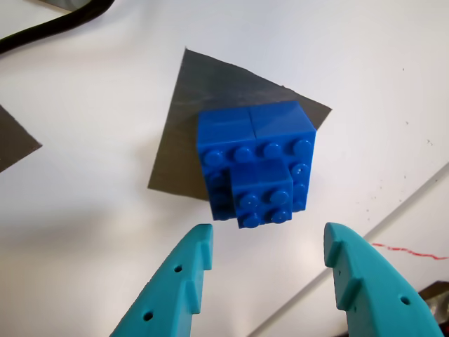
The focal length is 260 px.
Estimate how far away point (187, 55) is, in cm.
6.7
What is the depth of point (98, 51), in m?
0.065
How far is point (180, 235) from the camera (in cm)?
11.9
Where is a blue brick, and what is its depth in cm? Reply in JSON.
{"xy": [262, 182], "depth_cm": 6.0}
